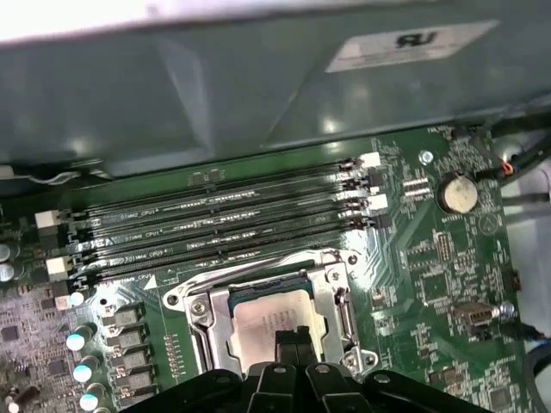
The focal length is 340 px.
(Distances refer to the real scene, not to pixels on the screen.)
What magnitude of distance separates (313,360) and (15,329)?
5.46 inches

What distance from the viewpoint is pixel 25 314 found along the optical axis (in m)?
0.158

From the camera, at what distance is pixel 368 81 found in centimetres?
8.6

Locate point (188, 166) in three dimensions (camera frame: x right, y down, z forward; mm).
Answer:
(-42, -21, 168)

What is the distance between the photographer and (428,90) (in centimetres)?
10.7

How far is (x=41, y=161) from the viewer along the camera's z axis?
12.0 cm

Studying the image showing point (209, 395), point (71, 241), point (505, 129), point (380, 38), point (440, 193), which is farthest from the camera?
point (505, 129)

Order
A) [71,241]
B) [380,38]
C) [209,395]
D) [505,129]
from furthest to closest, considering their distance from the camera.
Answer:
[505,129], [71,241], [209,395], [380,38]

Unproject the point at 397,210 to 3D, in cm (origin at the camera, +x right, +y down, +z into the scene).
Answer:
(6.7, 0.0, 18.6)

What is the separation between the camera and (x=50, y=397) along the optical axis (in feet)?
0.526

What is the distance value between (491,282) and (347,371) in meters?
0.133

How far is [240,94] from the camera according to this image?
81 millimetres

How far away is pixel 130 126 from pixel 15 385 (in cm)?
14.7

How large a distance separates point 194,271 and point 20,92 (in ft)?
0.389

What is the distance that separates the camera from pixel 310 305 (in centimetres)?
17.1

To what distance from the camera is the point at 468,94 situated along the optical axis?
0.124 metres

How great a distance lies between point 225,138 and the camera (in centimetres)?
13.1

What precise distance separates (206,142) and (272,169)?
0.049 m

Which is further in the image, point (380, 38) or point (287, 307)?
point (287, 307)

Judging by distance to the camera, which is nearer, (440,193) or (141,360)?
(141,360)

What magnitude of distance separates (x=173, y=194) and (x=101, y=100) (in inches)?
3.78

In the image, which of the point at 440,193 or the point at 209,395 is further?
the point at 440,193

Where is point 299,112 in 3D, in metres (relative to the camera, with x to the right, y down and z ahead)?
(0.008, -0.031, 0.108)
